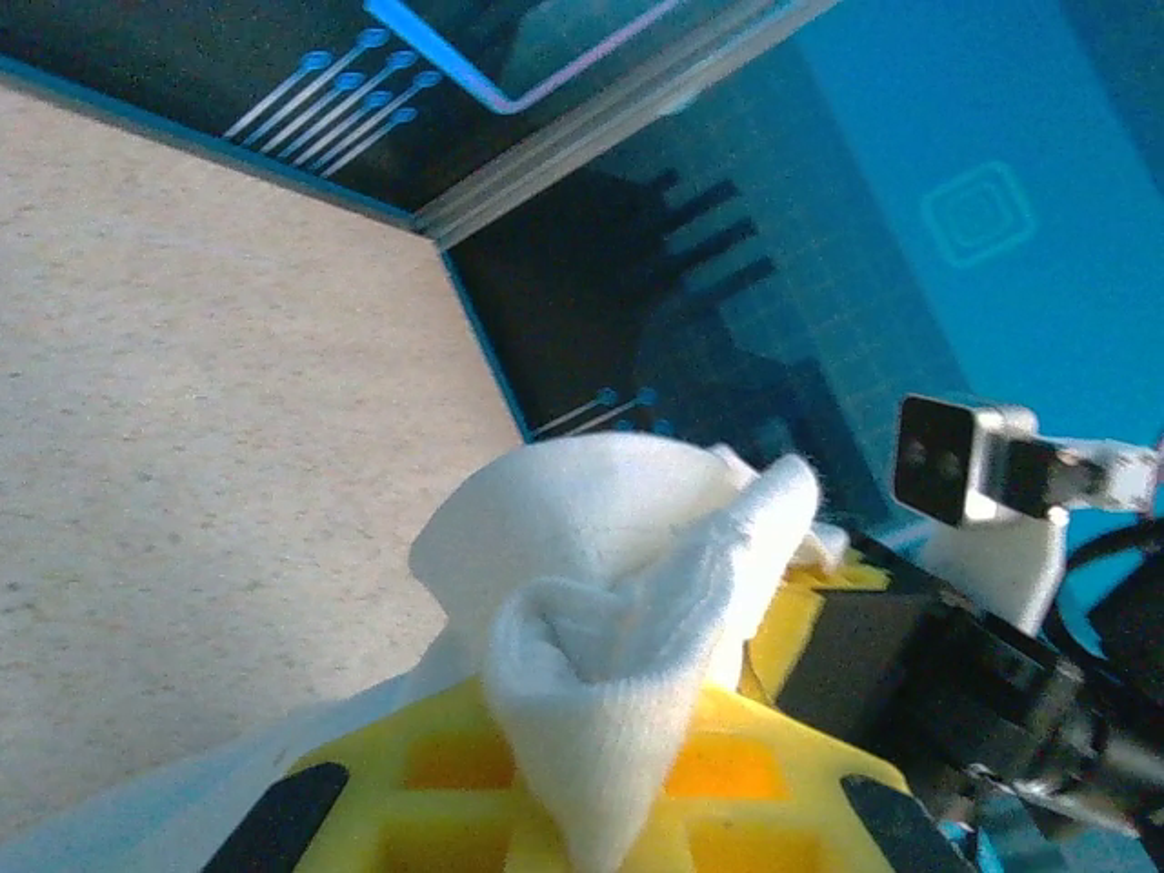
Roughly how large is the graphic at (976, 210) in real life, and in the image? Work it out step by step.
Physical span ≈ 7.7 cm
Edges: (960, 177), (998, 254)
Span in the image = sqrt((998 - 960)^2 + (254 - 177)^2) = 86 px
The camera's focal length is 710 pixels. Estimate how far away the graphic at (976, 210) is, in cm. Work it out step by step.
Distance = focal length * physical span / span in the image = 710 * 7.7 / 86 = 63.6 cm
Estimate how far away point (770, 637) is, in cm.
21.0
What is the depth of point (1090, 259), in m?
0.602
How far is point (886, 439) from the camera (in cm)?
66.9
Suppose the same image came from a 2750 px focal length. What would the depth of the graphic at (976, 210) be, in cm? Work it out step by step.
Distance = focal length * physical span / span in the image = 2750 * 7.7 / 86 = 246.2 cm
